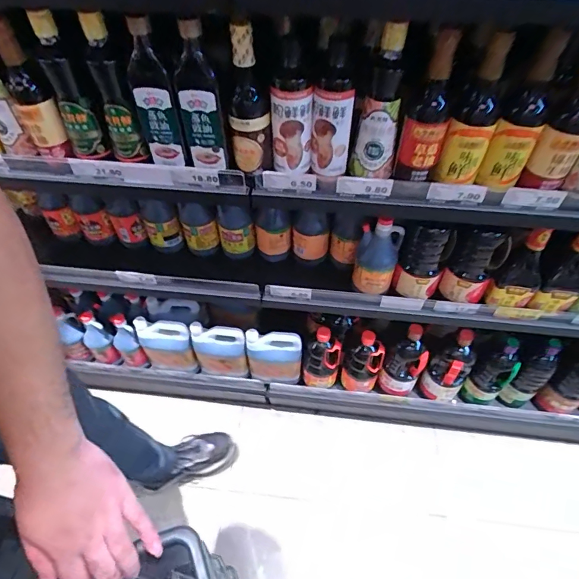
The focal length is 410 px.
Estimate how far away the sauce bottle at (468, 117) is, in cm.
60.1
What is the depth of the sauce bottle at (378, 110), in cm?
60.6
